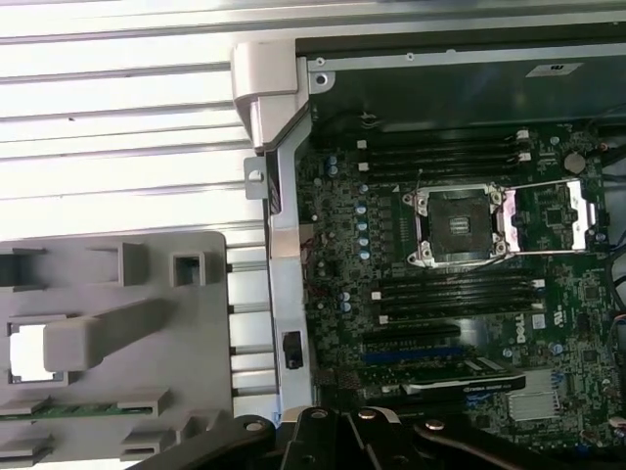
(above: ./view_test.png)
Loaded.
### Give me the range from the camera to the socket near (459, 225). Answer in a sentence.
It's 14.1 inches away.

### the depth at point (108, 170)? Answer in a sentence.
Point (108, 170) sits about 14.8 inches away.

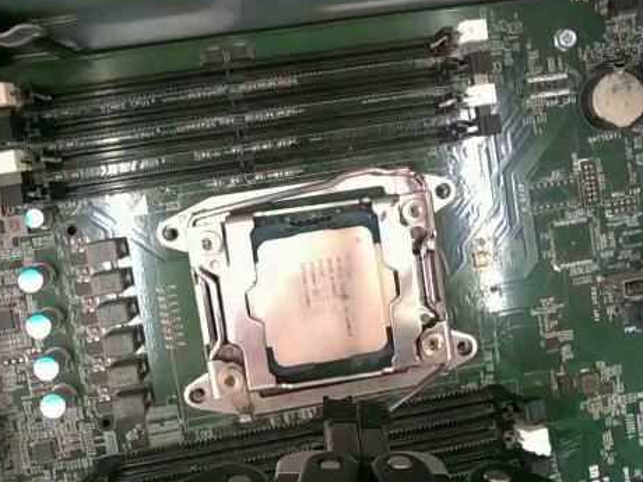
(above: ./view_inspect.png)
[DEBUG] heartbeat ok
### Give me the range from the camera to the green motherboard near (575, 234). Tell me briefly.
Close to 7.9 inches.

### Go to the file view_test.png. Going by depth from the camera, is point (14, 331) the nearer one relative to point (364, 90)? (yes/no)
No.

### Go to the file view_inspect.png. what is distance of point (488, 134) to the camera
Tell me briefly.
Depth: 7.0 inches.

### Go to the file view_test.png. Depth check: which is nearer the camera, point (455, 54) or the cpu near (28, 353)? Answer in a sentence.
Point (455, 54) is nearer.

